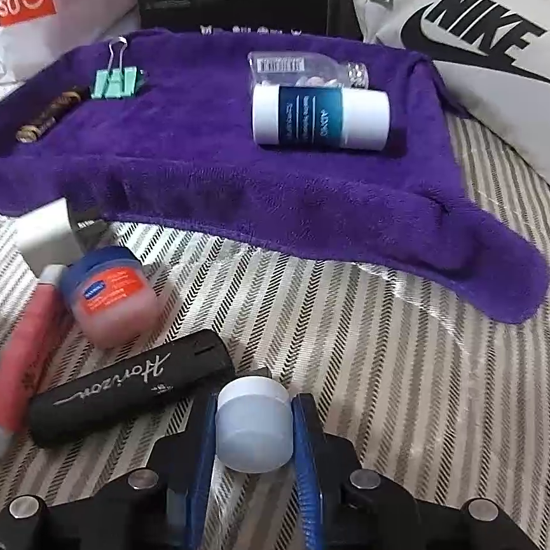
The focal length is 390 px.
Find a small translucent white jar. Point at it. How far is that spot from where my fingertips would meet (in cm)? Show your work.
Where the fingertips would meet: pixel (257, 413), depth ≈ 12.9 cm
Small translucent white jar: pixel (254, 425), depth ≈ 9.9 cm
Forward = object depth − fingertip depth = 9.9 − 12.9 = -3.0 cm
Right of the fingertips ≈ -0.1 cm
Down from the fingertips ≈ -0.5 cm
Total distance = √(forward² + right² + down²) = √((-3.0)² + (-0.1)² + (-0.5)²) = 3.0 cm
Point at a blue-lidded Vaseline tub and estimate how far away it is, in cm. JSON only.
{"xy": [112, 295], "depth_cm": 14.0}
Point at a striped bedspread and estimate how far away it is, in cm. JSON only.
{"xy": [532, 446], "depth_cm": 11.2}
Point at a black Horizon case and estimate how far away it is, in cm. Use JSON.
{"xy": [131, 388], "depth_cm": 12.5}
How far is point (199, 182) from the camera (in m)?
0.152
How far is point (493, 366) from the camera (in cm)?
13.3
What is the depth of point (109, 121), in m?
0.250
